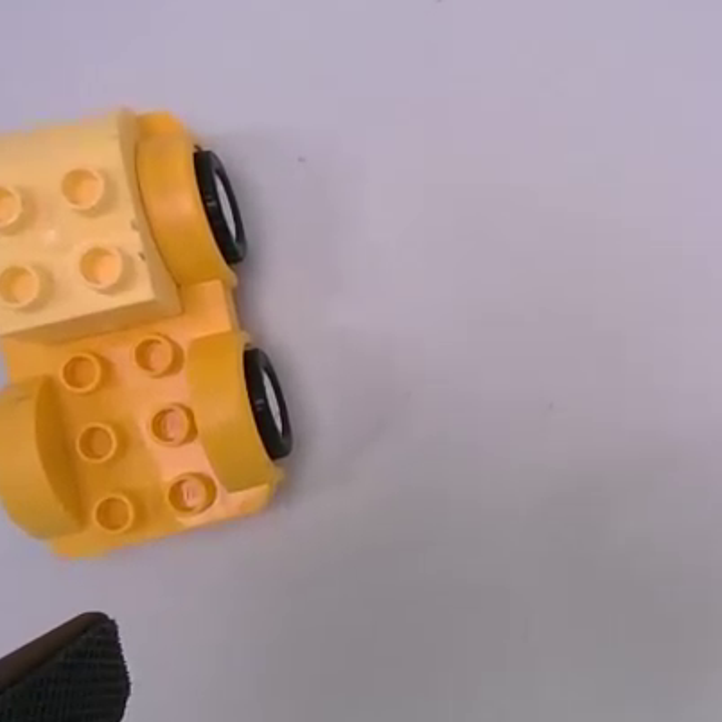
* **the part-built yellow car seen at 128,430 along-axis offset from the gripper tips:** 7 cm.
